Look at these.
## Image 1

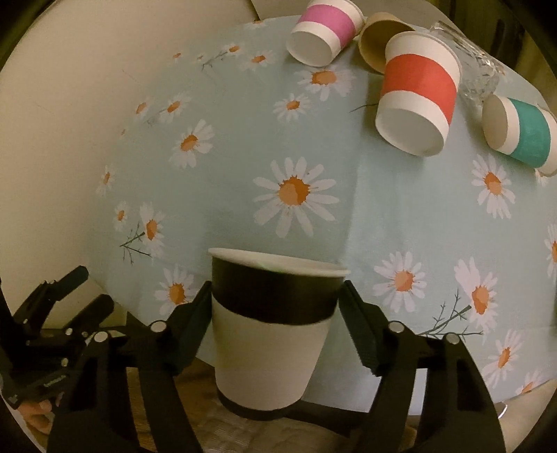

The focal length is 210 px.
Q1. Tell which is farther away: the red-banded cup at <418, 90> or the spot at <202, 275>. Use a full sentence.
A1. Between the red-banded cup at <418, 90> and the spot at <202, 275>, the object deeper in the scene is the spot at <202, 275>.

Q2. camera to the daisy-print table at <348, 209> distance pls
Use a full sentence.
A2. Along the camera's viewing axis, the daisy-print table at <348, 209> is 14.5 cm out.

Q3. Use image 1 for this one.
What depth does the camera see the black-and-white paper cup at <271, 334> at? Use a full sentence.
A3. Relative to the camera, the black-and-white paper cup at <271, 334> sits at a depth of 7.9 cm.

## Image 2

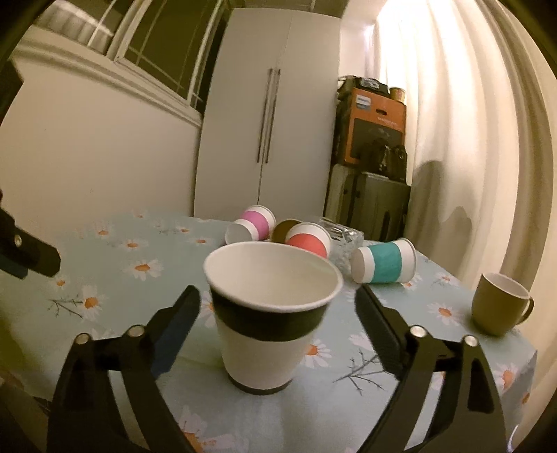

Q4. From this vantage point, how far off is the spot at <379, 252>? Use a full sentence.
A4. The spot at <379, 252> is at a depth of 28.4 cm.

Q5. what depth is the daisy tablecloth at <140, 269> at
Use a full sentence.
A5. In this image, the depth of the daisy tablecloth at <140, 269> is roughly 24.9 cm.

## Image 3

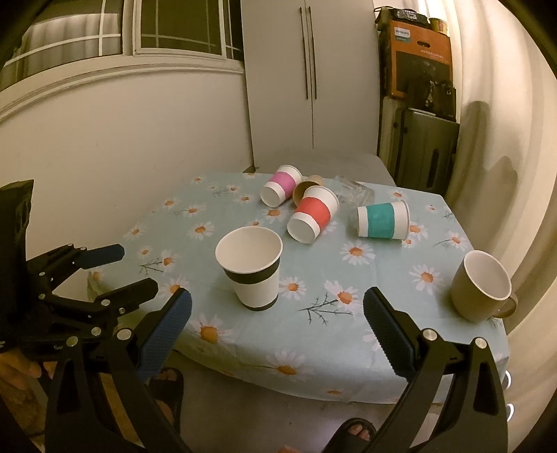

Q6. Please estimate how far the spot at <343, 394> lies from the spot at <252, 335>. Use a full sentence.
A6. distance from the spot at <343, 394> to the spot at <252, 335> is roughly 15.4 cm

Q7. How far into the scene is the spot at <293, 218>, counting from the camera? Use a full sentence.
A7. The spot at <293, 218> has a depth from the camera of 34.9 cm.

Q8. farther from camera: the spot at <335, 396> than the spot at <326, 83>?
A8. nope

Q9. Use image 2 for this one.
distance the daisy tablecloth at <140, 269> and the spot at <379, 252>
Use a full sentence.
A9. Measured in 3D, the distance from the daisy tablecloth at <140, 269> to the spot at <379, 252> is 34.0 cm.

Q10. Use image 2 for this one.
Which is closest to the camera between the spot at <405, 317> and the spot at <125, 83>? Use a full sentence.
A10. Between the spot at <405, 317> and the spot at <125, 83>, the one closer to the camera is the spot at <405, 317>.

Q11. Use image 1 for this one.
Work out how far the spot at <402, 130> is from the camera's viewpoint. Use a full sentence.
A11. The distance between the camera and the spot at <402, 130> comes out to 11.7 cm.

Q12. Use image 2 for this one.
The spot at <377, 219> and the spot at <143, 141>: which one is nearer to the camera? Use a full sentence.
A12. Of the spot at <377, 219> and the spot at <143, 141>, nearest the camera position is the spot at <143, 141>.

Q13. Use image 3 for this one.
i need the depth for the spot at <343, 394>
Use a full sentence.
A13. Along the camera's viewing axis, the spot at <343, 394> is 21.7 cm out.

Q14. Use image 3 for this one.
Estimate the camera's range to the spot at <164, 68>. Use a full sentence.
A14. The spot at <164, 68> appears at a camera distance of 66.3 cm.

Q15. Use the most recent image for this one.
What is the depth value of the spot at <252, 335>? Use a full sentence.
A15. The spot at <252, 335> appears at a camera distance of 23.7 cm.

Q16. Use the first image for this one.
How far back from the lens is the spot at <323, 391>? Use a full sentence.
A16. Judging by eye, the spot at <323, 391> is 12.0 cm from the camera.

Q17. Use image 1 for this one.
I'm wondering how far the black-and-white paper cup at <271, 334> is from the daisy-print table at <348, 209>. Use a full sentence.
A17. In the real scene, the daisy-print table at <348, 209> and the black-and-white paper cup at <271, 334> are separated by 10.2 cm, point to point.

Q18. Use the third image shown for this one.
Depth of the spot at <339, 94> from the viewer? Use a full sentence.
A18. The z-distance from the camera to the spot at <339, 94> is 125.1 cm.

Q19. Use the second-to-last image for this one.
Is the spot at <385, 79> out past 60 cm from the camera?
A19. yep

